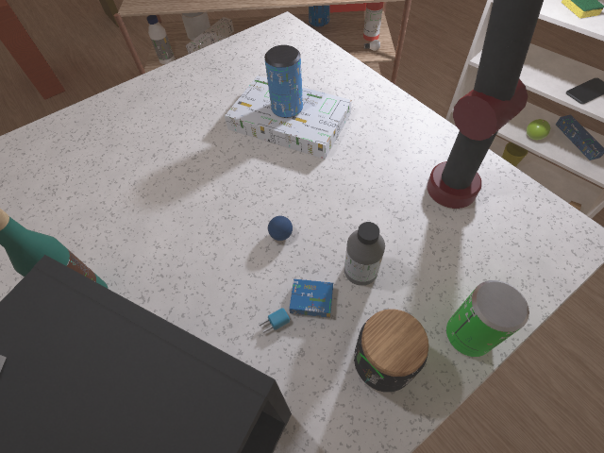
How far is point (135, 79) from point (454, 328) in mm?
891

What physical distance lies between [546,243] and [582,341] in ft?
3.641

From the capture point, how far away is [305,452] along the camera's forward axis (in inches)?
19.18

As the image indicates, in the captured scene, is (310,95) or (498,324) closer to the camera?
(498,324)

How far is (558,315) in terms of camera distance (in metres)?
1.496

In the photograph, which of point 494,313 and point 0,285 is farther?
point 0,285

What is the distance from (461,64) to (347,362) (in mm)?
2393

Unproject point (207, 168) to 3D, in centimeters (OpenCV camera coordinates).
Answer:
(-19.0, -11.6, 76.0)

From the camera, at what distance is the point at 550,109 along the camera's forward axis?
6.988ft

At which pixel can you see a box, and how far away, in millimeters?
[296,129], 755 millimeters

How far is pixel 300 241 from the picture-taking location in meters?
0.659

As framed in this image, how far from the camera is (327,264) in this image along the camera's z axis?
63.2 cm

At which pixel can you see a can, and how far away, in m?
(284, 80), 0.697 m

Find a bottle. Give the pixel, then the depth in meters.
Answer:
(364,254), 0.535 meters

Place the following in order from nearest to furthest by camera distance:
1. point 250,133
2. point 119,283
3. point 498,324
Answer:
point 498,324
point 119,283
point 250,133

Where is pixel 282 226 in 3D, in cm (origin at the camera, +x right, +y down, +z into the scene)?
(-3.2, 0.1, 62.9)

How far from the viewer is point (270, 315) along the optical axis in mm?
570

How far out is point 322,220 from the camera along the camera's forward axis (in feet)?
2.235

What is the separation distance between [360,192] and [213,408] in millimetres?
487

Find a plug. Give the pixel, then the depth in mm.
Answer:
(276, 319), 566 mm

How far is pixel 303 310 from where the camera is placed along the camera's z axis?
1.875ft
